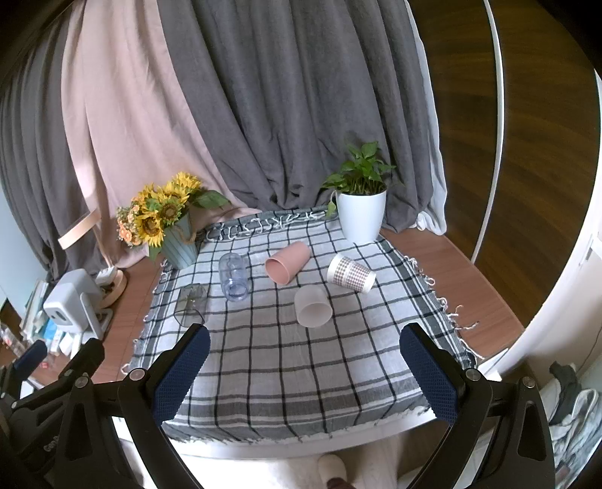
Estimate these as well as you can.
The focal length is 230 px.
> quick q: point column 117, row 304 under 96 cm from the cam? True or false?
True.
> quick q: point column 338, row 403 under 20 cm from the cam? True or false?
False.
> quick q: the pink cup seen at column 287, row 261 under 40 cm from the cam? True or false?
False.
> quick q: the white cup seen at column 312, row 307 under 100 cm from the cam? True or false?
True.
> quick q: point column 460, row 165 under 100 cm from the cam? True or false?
True.
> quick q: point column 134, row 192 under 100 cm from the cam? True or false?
True.
